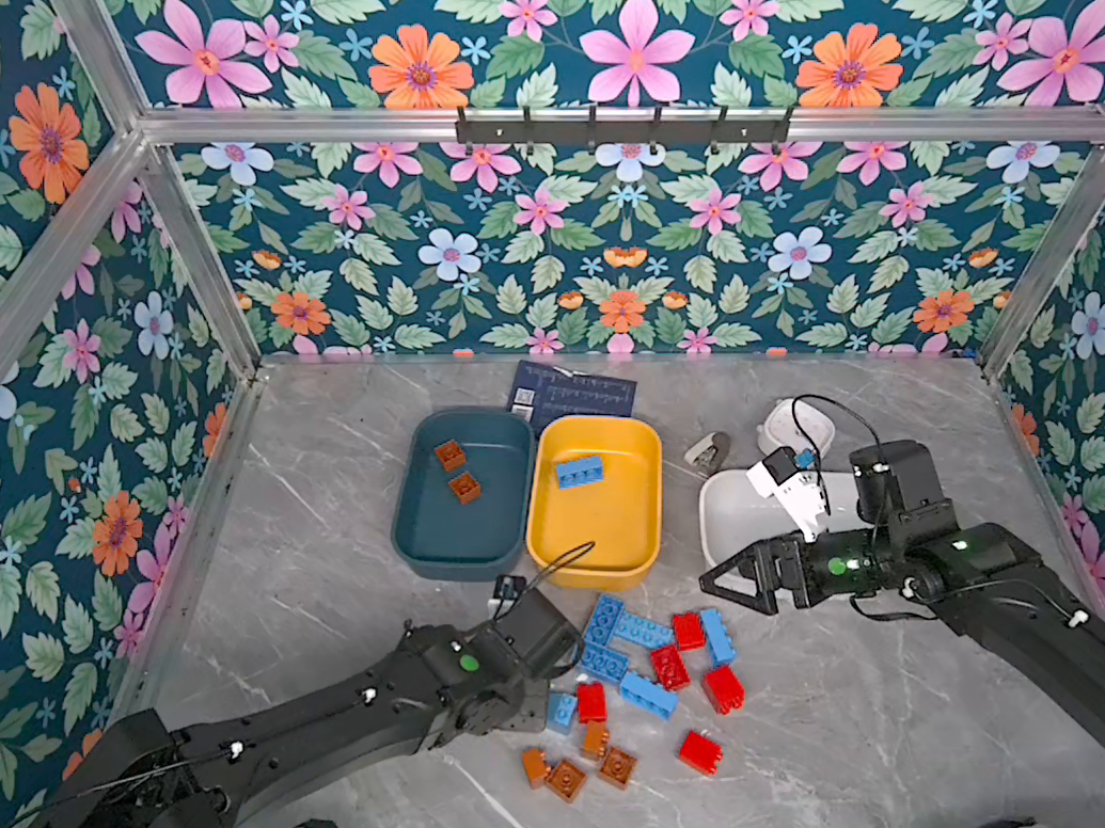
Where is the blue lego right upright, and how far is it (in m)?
(720, 640), 0.903 m
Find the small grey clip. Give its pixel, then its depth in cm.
(709, 451), 107.8 cm
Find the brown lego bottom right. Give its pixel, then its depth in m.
(616, 768), 0.838 m
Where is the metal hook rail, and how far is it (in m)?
(475, 125), 0.930 m
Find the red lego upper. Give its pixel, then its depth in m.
(689, 633), 0.927 m
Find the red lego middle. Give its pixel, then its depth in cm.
(672, 671), 89.9 cm
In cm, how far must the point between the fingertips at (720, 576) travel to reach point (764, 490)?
10.5
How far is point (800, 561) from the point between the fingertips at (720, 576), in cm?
11.2
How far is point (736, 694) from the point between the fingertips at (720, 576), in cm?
17.9
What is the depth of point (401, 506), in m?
0.978
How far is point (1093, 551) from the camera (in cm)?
103.7
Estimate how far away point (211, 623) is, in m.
0.947
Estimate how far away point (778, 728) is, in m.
0.874
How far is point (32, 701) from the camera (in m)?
0.808
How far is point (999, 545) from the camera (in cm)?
59.7
